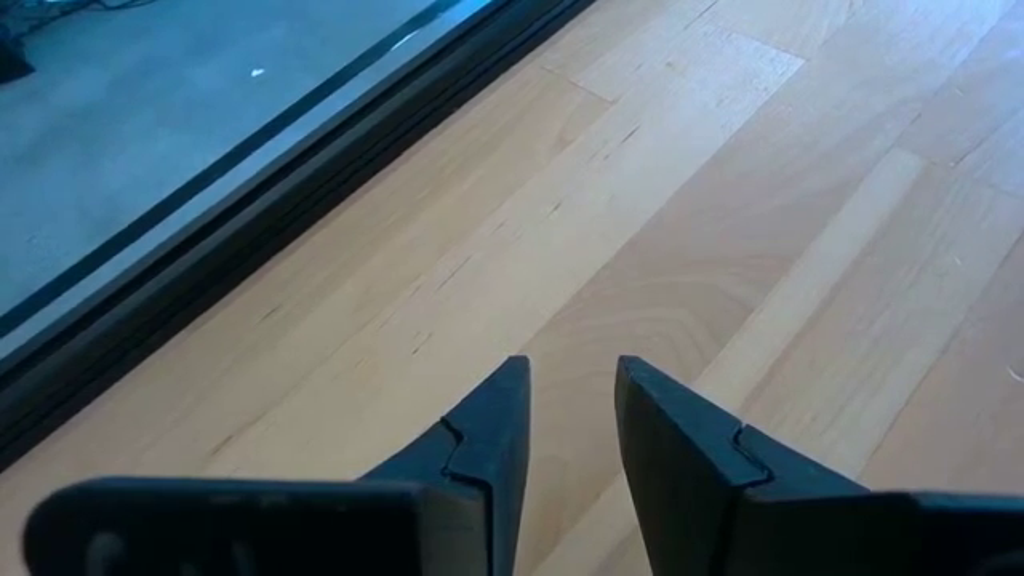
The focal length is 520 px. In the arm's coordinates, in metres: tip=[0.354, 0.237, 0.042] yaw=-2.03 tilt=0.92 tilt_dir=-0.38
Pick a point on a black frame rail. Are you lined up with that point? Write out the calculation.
Black frame rail: at (242, 208)
Where the gripper would land if lowered straight down: (569, 448)
Offset right in the image: about -0.113 m
Offset up in the image: about 0.084 m
Image right, in the arm's axes = (cos(yaw), sin(yaw)) = (cos(-2.03), sin(-2.03)) = (-0.443, -0.896)
Image up, in the arm's axes = (-sin(yaw), cos(yaw)) = (0.896, -0.443)
Move = offset right * image right + offset up * image up = -0.113 * (-0.443, -0.896) + 0.084 * (0.896, -0.443) = (0.125, 0.064) m
Target = tip + move = (0.354, 0.237) + (0.125, 0.064) = (0.479, 0.301) m
Length of the move = sqrt(0.125^2 + 0.064^2) = 0.140 m
Lined up (within 0.02 m)? 0.140 >= 0.02, so no
